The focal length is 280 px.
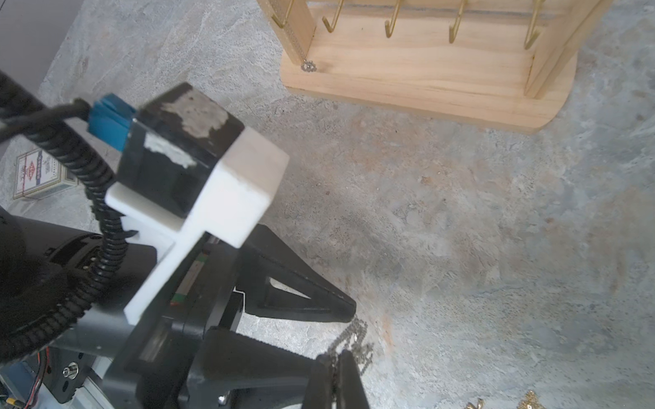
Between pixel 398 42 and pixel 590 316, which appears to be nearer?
pixel 590 316

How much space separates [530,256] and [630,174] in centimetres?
8.9

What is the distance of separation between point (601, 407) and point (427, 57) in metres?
0.278

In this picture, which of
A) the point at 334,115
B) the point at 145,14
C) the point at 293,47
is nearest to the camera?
the point at 293,47

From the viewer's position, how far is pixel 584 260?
204 millimetres

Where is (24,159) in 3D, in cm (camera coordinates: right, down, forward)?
(-43.7, -6.2, 41.4)

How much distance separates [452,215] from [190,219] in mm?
206

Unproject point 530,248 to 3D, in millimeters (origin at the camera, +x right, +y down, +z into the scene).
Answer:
(157, 32, 215)

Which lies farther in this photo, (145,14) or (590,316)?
(145,14)

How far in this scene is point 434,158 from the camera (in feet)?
0.818

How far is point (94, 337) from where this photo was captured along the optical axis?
0.449ft

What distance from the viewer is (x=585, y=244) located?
0.205 m

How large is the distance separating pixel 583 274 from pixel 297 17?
0.987 feet

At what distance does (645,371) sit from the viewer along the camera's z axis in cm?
18.3

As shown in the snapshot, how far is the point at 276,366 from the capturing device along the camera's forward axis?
0.136 meters

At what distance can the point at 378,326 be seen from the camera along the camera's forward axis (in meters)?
0.238

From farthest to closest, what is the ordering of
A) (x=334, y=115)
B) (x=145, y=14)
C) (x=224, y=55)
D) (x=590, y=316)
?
(x=145, y=14)
(x=224, y=55)
(x=334, y=115)
(x=590, y=316)

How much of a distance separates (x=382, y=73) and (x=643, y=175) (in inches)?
8.38

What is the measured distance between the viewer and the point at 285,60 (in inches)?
11.87

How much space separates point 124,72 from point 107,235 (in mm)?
388

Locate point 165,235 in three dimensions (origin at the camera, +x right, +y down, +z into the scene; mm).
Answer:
(-58, 10, 103)

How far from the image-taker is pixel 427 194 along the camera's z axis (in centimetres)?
24.5

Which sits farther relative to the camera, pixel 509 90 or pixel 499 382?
pixel 509 90
